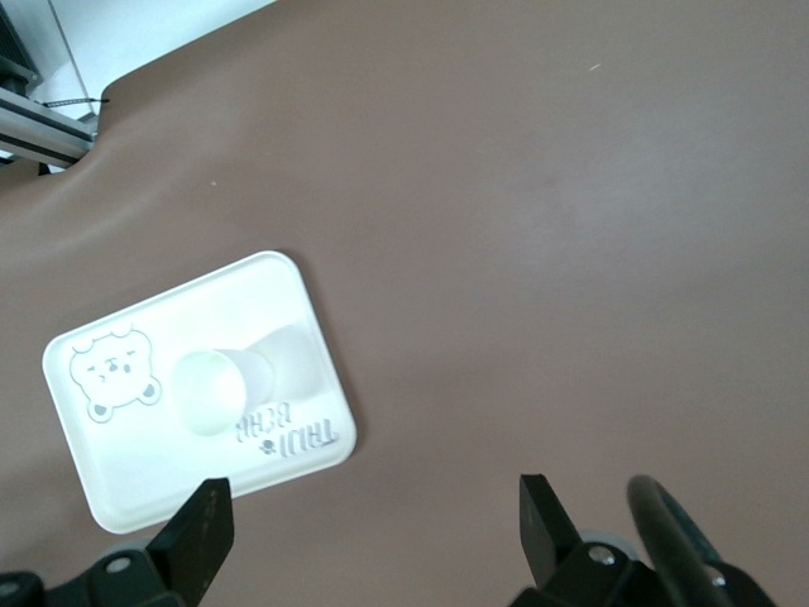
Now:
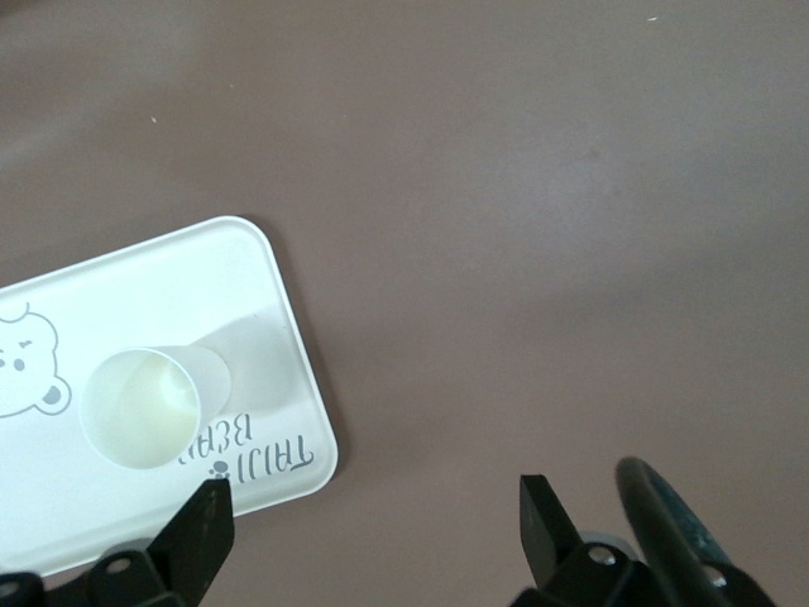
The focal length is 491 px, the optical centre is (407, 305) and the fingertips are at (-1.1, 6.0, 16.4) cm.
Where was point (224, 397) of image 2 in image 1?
[268, 390]
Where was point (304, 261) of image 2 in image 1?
[324, 281]
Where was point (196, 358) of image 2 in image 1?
[246, 359]
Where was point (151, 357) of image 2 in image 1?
[214, 358]
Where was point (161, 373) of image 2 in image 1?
[221, 370]
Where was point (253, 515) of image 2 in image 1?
[291, 482]
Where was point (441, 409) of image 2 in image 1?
[439, 397]
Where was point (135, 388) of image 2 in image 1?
[204, 381]
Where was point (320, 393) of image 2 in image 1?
[340, 386]
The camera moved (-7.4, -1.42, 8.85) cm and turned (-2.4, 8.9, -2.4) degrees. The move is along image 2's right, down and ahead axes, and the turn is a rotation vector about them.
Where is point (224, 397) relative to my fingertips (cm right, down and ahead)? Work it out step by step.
Same point in image 1: (268, 390)
Lens distortion: small
Without the rotation = (268, 390) rotated by (2.4, -8.9, 2.4) degrees = (179, 365)
Disparity in x = 179 - 224 = -45 px
Pixels from centre = 179 - 407 = -228 px
Depth = (focal length · move right - pixels from centre · move ahead) / disparity = (491 · (-7.4) - (-228) · 8.85) / (-45) = (-3633.4 - (-2017.8)) / (-45) = -1615.6 / (-45) = 35.9 cm
Right of the camera ≈ -13.5 cm
Down from the camera ≈ 6.8 cm
From the fingertips = (right, down, depth) - fingertips = (-13.5, 6.8, 35.9) - (-1.1, 6.0, 16.4) = (-12.4, 0.8, 19.5) cm
Between the fingers? no
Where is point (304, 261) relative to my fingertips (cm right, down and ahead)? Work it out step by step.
Same point in image 1: (324, 281)
Lens distortion: small
Without the rotation = (324, 281) rotated by (2.4, -8.9, 2.4) degrees = (244, 254)
Disparity in x = 244 - 304 = -60 px
Pixels from centre = 244 - 407 = -163 px
Depth = (focal length · move right - pixels from centre · move ahead) / disparity = (491 · (-7.4) - (-163) · 8.85) / (-60) = (-3633.4 - (-1442.55)) / (-60) = -2190.85 / (-60) = 36.5 cm
Right of the camera = (x - centre x) · depth / focal length = (304 - 407) · 36.5 / 491 = -7.7 cm
Down from the camera = (y - centre y) · depth / focal length = (261 - 305) · 36.5 / 491 = -3.3 cm
From the fingertips = (right, down, depth) - fingertips = (-7.7, -3.3, 36.5) - (-1.1, 6.0, 16.4) = (-6.6, -9.3, 20.1) cm
Between the fingers? no
